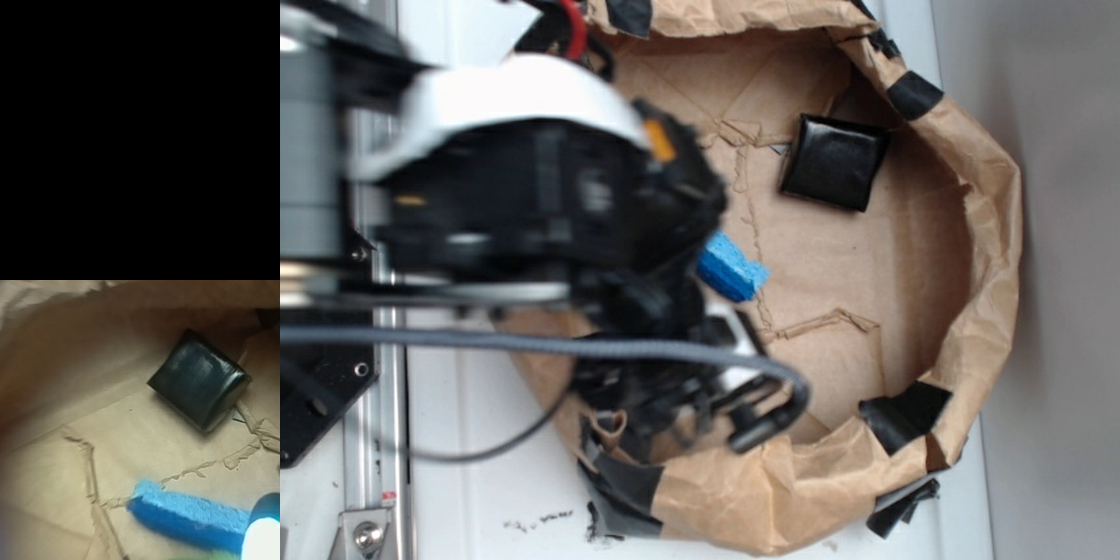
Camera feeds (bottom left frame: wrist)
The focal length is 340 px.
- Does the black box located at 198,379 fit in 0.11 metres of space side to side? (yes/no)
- yes
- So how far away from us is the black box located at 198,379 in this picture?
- approx. 0.194 metres
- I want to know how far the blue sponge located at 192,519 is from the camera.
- approx. 0.164 metres
